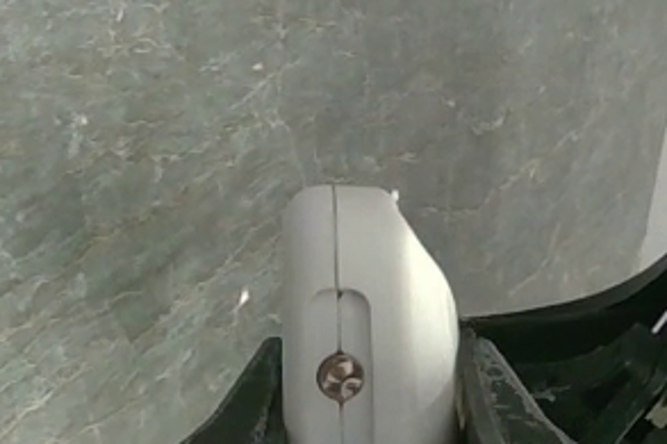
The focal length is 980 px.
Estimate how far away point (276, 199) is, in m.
0.319
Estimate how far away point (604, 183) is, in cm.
67.0
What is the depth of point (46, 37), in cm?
22.1
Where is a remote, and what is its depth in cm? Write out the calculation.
Location: (367, 347)
Endpoints: (283, 397), (456, 397)
Apparent size = 456 - 283 = 173 px
Real size ≈ 2.1 cm
Distance from the camera = focal length · real size / apparent size = 980 · 2.1 / 173 = 11.9 cm
